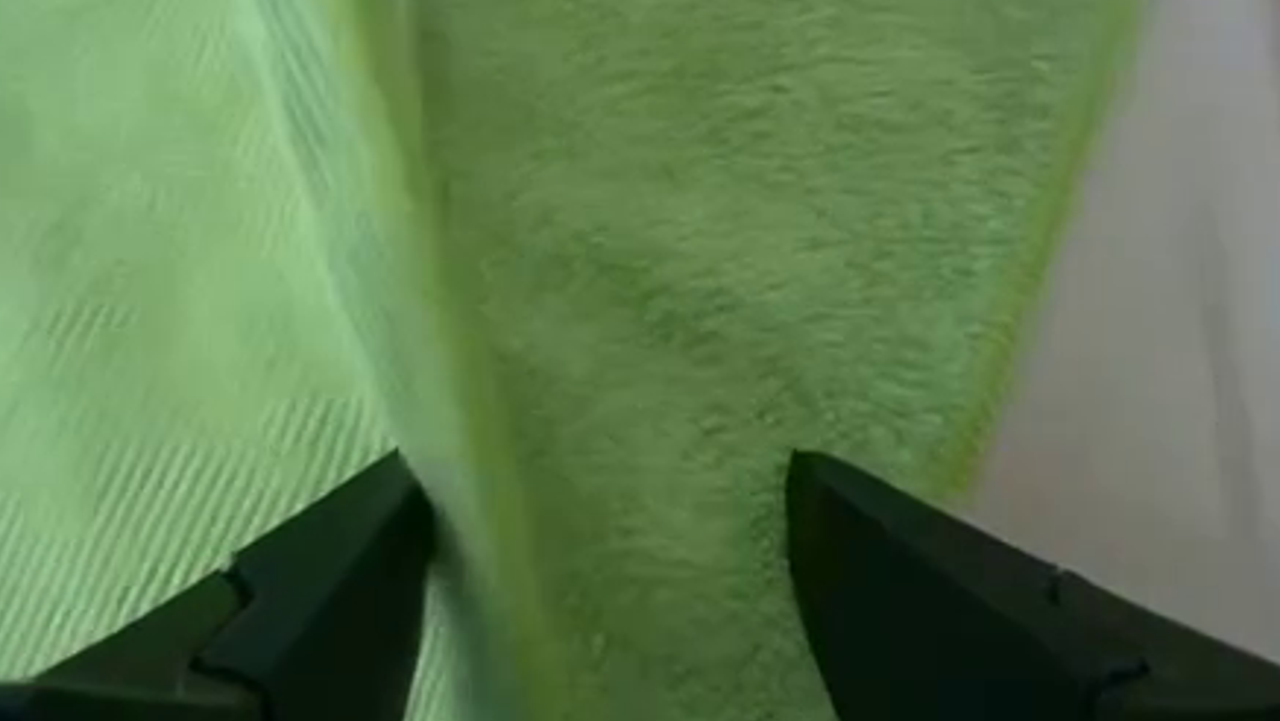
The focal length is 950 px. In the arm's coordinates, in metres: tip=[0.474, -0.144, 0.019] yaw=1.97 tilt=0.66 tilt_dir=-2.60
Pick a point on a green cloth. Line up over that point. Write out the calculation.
Green cloth: pixel (493, 127)
Going straight down, the gripper lands at: (611, 491)
Offset right in the picture ≈ -0.013 m
Offset up in the picture ≈ 0.042 m
Picture right, in the arm's axes = (cos(yaw), sin(yaw)) = (cos(1.97), sin(1.97)) = (-0.389, 0.921)
Picture up, in the arm's axes = (-sin(yaw), cos(yaw)) = (-0.921, -0.389)
Move = offset right × picture right + offset up × picture up = -0.013 × (-0.389, 0.921) + 0.042 × (-0.921, -0.389) = (-0.034, -0.028) m
Goal = tip + move = (0.474, -0.144) + (-0.034, -0.028) = (0.440, -0.172) m
Length of the move = √((-0.034)² + (-0.028)²) = 0.044 m
Lined up to begin with (within 0.02 m)? 0.044 ≥ 0.02, so no
